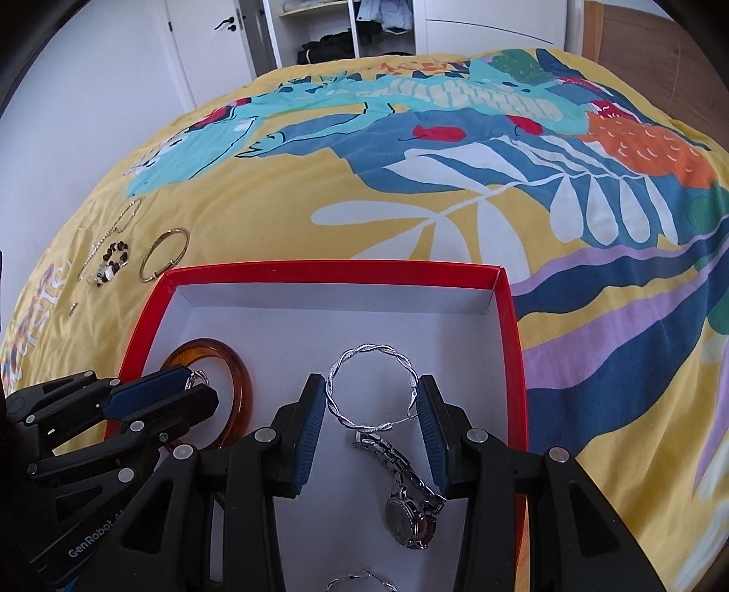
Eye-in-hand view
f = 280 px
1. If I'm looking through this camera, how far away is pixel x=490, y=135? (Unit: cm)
25.5
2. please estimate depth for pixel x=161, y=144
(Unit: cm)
50.2
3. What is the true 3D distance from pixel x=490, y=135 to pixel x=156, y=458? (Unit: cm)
38.8
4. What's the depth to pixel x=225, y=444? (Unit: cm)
11.8
